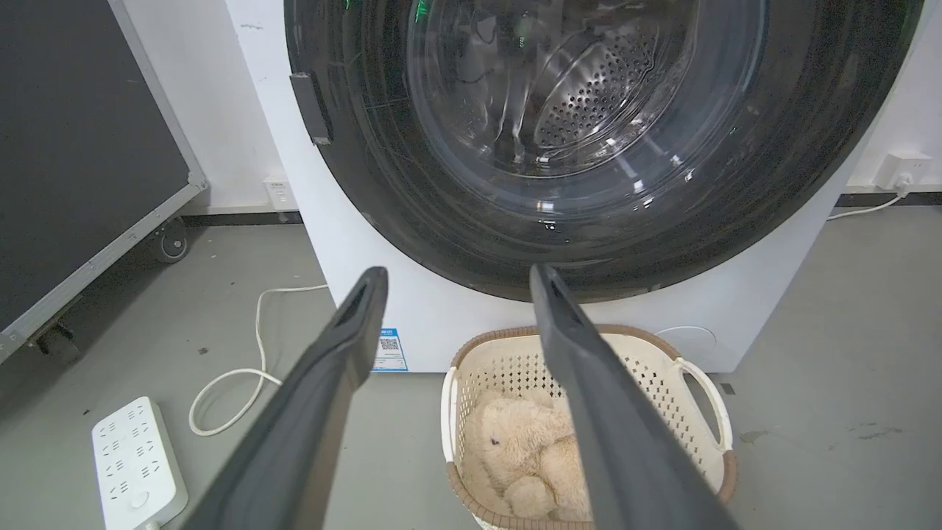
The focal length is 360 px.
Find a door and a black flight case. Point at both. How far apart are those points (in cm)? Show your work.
Door: pixel (383, 185), depth ≈ 36.4 cm
Black flight case: pixel (73, 147), depth ≈ 68.7 cm
Difference across the image ≈ 73.5 cm
Depth difference = 68.7 − 36.4 = 32.3 cm
Distance = √(difference across the image² + depth difference²) = √(73.5² + 32.3²) = 80.3 cm
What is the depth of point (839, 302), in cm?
69.6
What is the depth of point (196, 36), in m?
0.81
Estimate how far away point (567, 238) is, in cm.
39.5
